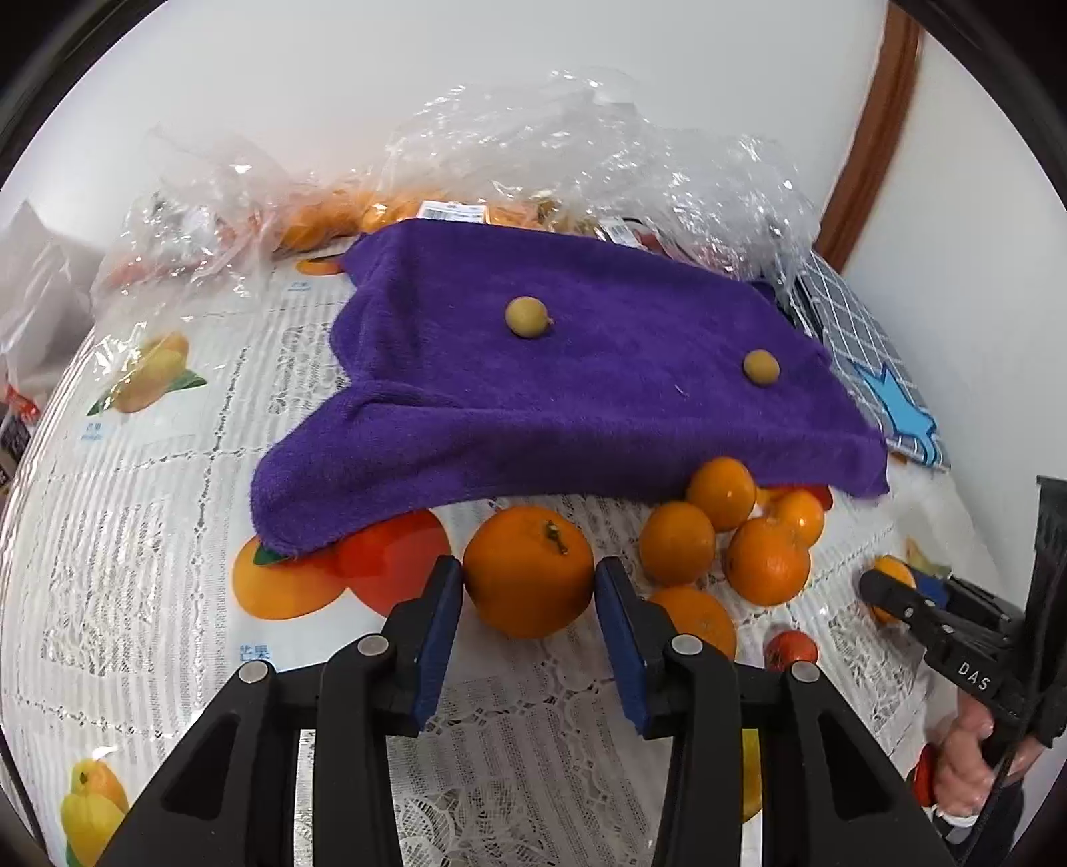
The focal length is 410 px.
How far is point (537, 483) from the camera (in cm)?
16.5
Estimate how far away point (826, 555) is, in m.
0.184
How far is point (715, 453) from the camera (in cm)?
16.8
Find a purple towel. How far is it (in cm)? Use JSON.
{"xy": [635, 389], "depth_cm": 22.4}
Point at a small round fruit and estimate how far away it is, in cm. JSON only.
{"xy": [675, 546], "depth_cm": 14.1}
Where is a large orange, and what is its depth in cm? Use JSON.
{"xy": [527, 561], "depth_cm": 10.4}
